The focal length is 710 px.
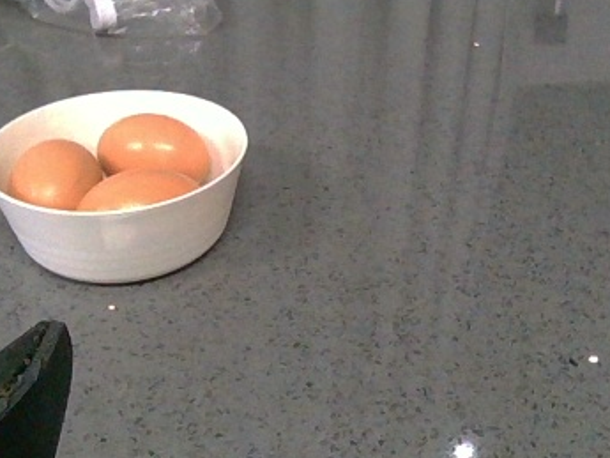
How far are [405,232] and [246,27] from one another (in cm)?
33.8

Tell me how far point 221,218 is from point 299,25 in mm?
353

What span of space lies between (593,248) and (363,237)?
0.363 ft

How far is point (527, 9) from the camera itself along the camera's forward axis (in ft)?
2.187

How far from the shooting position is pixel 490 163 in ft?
1.357

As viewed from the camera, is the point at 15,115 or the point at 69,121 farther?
the point at 15,115

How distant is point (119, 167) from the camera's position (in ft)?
1.113

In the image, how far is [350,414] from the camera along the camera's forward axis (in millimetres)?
256

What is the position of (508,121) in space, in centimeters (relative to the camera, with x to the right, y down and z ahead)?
(13.4, -7.1, 46.3)

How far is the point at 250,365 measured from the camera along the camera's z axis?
275 millimetres

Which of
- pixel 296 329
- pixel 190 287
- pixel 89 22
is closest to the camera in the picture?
pixel 296 329

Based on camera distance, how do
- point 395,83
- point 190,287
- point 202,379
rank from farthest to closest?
1. point 395,83
2. point 190,287
3. point 202,379

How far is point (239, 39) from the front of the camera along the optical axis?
1.941 feet

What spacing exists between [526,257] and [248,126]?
0.198 m

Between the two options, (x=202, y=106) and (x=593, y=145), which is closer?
(x=202, y=106)

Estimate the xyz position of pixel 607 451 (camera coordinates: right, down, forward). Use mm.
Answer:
(103, 75, 245)

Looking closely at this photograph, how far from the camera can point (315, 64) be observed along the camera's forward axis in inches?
21.51

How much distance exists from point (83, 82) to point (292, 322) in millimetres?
303

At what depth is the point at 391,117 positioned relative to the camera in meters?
0.466

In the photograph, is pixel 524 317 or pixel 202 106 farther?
pixel 202 106

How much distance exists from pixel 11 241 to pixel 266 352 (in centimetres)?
14.6

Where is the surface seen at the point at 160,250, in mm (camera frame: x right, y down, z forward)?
(-61, 9, 298)

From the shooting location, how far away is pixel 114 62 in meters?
0.543
